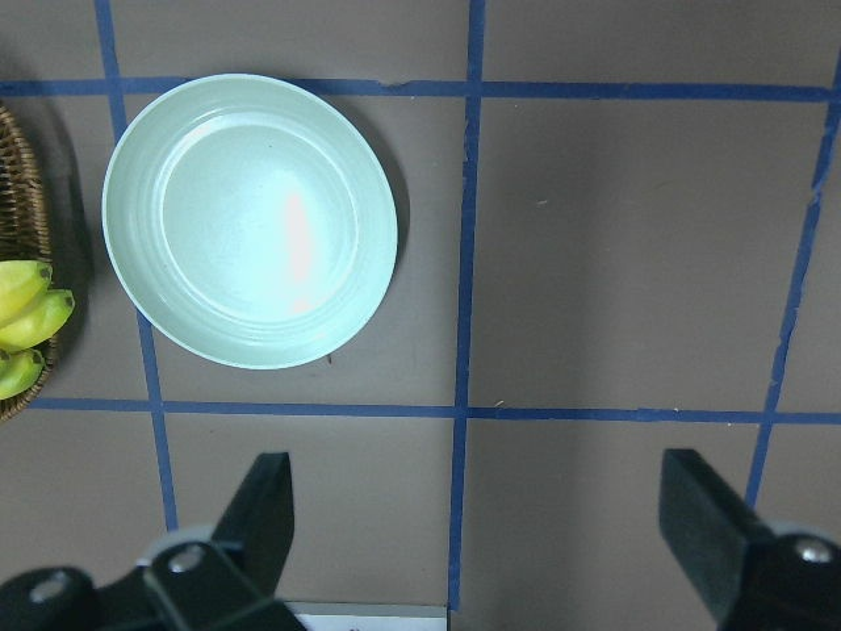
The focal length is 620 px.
Vertically, in the gripper's view, how far is the plate at x=250, y=220 from the jaws' center line? -> 5 centimeters up.
how far do I still have to push forward to be even with the plate at x=250, y=220 -> Roughly 28 centimeters.
State whether the plate at x=250, y=220 appears left or right of the gripper. -> Left.
